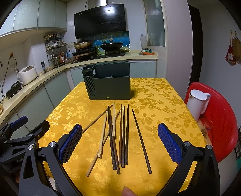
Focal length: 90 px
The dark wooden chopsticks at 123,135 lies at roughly 0.26m from the camera.
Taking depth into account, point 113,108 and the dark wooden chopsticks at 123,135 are 0.14m apart.
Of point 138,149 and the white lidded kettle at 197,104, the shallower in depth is point 138,149.
